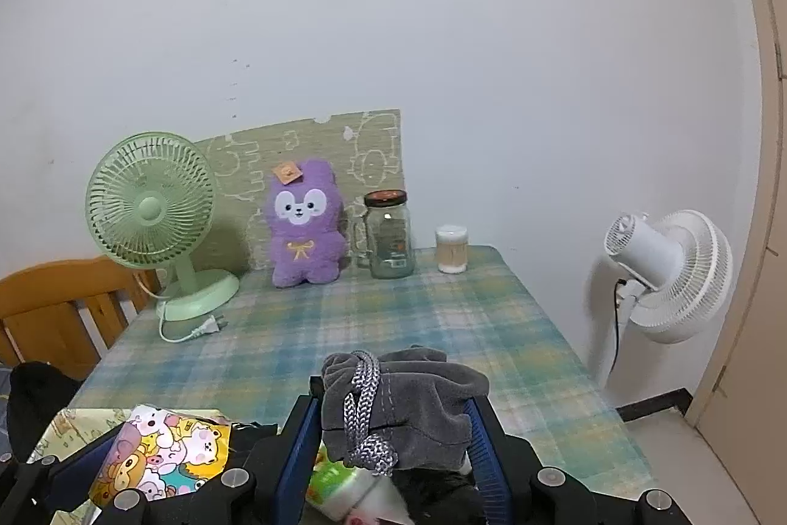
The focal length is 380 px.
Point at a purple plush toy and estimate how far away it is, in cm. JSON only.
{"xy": [302, 208], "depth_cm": 60.9}
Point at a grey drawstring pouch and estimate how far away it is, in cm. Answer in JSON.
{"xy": [424, 392], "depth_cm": 11.1}
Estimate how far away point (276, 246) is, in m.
0.63
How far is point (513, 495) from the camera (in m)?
0.07
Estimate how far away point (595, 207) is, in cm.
72.5
